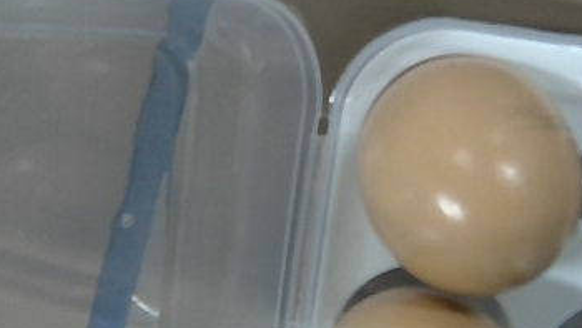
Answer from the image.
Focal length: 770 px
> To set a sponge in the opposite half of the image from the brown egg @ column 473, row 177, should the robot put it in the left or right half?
Left
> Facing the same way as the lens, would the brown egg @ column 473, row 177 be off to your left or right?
Right
